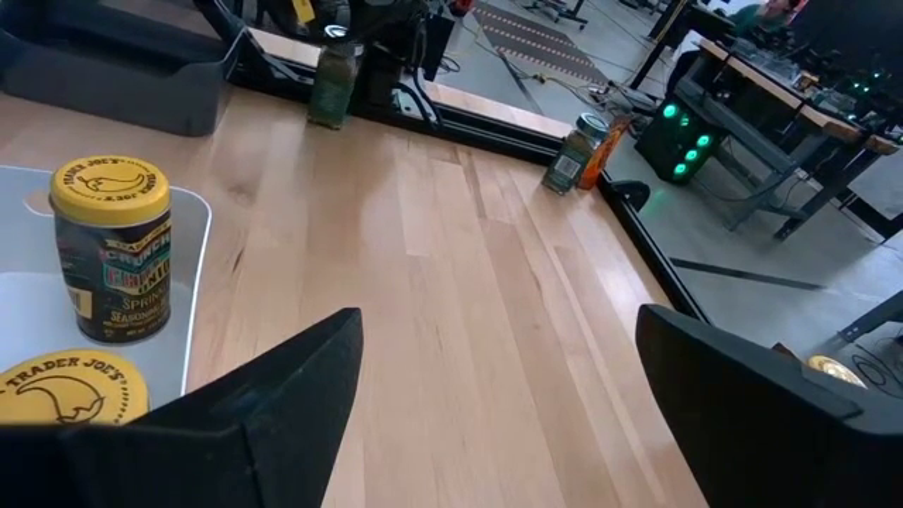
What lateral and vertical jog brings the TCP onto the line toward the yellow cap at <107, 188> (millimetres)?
left: 181 / up: 6
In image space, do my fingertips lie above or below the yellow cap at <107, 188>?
Below
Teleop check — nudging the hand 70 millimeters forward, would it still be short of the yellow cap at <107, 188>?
Yes
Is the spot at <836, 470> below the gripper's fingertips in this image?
Yes
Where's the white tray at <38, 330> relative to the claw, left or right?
left
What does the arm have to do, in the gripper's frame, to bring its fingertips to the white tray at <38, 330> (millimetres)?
left: 255 / down: 83 / forward: 141
